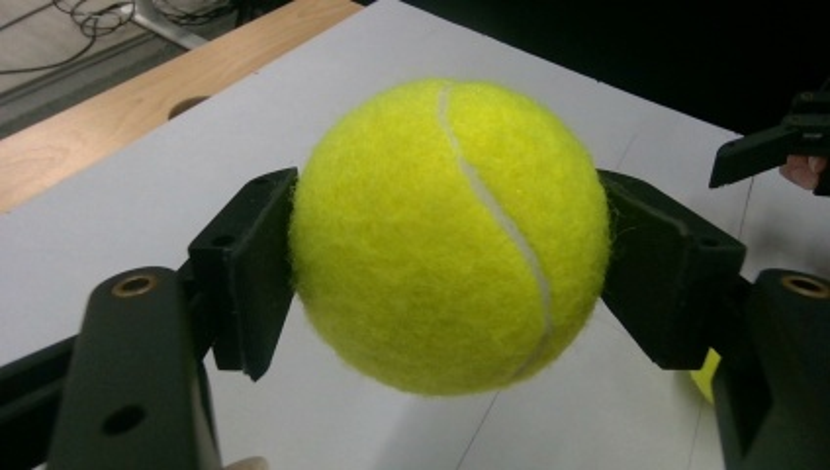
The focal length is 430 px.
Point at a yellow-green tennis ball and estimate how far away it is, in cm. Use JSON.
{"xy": [447, 235], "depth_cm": 7.4}
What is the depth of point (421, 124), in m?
0.079
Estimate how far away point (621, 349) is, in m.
0.238
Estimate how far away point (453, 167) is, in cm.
7.5
